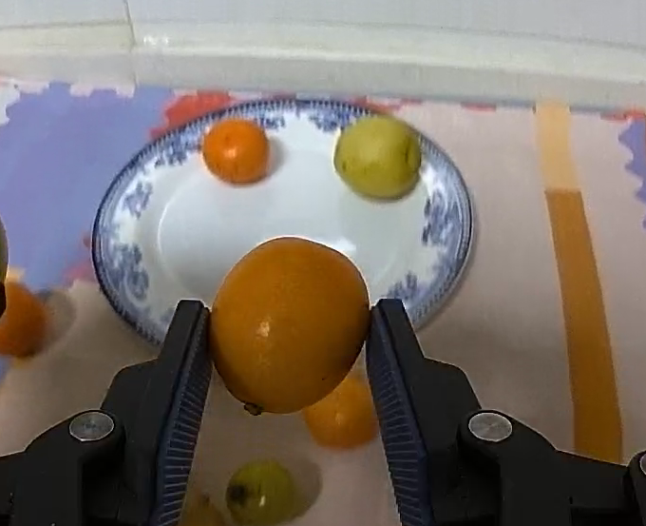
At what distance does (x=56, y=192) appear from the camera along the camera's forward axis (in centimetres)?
36.4

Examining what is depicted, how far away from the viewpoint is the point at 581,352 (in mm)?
270

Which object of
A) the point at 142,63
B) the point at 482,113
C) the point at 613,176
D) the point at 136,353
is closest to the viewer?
the point at 136,353

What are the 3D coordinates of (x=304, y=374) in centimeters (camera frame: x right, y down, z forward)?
(-0.3, 2.2, 11.2)

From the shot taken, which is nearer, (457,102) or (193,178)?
(193,178)

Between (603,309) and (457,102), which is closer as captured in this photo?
(603,309)

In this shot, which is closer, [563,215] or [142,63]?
[563,215]

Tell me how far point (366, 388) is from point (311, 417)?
2.5cm

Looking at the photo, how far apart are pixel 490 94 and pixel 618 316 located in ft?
0.600

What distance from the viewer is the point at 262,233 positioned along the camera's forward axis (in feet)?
1.083

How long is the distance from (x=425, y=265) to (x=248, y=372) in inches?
7.86

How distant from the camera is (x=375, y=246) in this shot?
12.54 inches

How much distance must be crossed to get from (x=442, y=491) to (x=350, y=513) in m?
0.172

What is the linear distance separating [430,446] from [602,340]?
0.773 ft

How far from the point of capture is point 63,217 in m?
0.347

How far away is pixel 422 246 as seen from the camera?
0.310 m

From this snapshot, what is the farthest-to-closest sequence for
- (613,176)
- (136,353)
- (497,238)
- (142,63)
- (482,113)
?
(142,63), (482,113), (613,176), (497,238), (136,353)

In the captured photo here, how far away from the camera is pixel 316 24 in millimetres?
382

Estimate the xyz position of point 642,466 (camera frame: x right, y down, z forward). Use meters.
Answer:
(0.043, 0.029, 0.068)

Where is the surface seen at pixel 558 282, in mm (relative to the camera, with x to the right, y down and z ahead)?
(126, 14, 299)

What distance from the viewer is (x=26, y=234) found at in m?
0.338

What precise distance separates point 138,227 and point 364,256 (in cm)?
13.1

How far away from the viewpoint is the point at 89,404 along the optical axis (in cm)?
26.0
